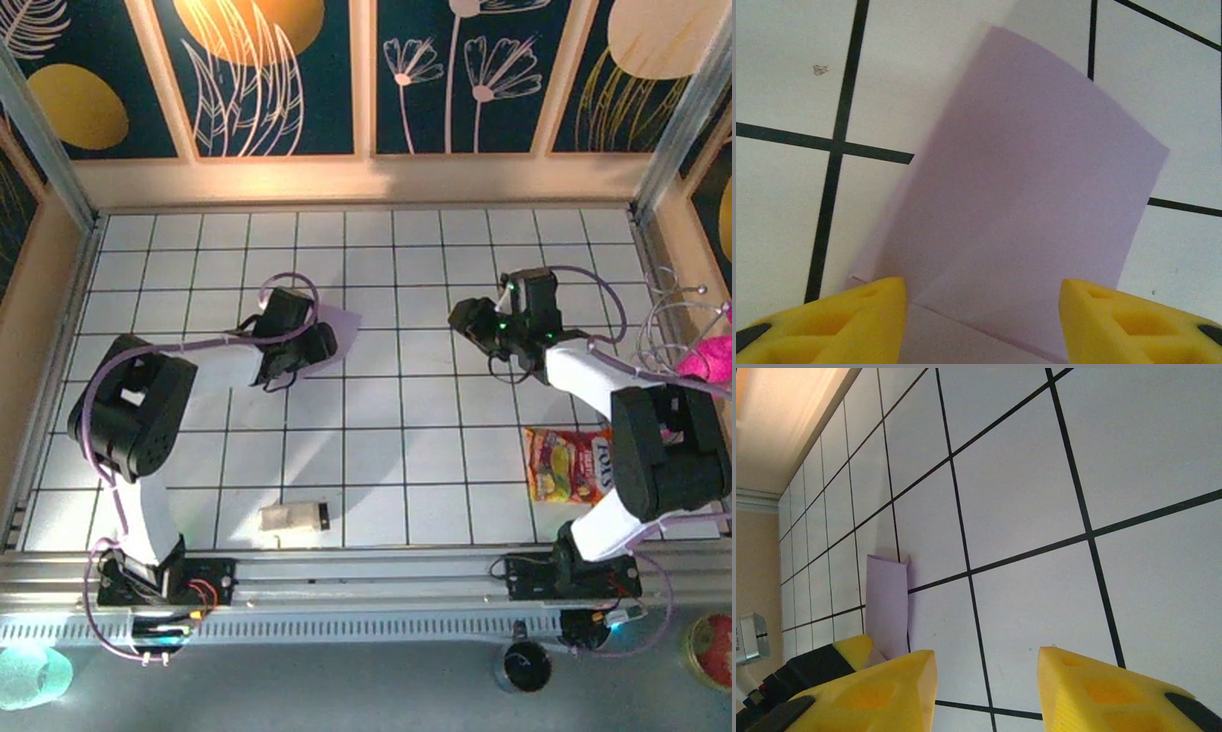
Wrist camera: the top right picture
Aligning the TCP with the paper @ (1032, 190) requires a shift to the right.
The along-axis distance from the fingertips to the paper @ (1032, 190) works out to 4.0cm.
